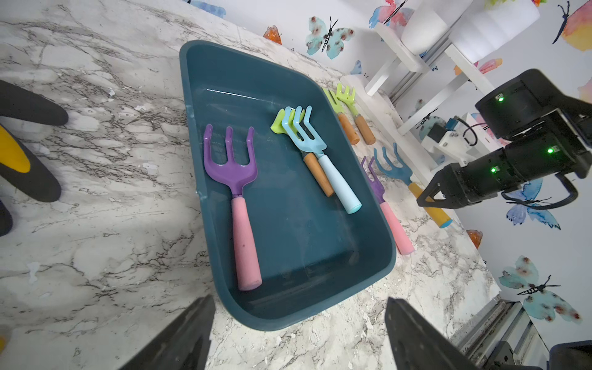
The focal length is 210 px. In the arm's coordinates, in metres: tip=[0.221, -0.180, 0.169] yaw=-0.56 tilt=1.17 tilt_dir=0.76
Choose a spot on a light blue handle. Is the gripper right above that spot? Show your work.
Light blue handle: pixel (344, 191)
Spot straight below the gripper: (242, 323)
Offset right in the image ≈ 0.145 m
Offset up in the image ≈ 0.176 m
Image right, in the arm's axes = (cos(yaw), sin(yaw)) = (cos(-0.56), sin(-0.56)) = (0.847, -0.531)
Image up, in the arm's axes = (-sin(yaw), cos(yaw)) = (0.531, 0.847)
Move = offset right × image right + offset up × image up = 0.145 × (0.847, -0.531) + 0.176 × (0.531, 0.847) = (0.216, 0.072) m
New position = tip + move = (0.221, -0.180) + (0.216, 0.072) = (0.437, -0.108) m
Length of the move = √(0.216² + 0.072²) = 0.228 m
Lined up (within 0.02 m)? 0.228 ≥ 0.02, so no
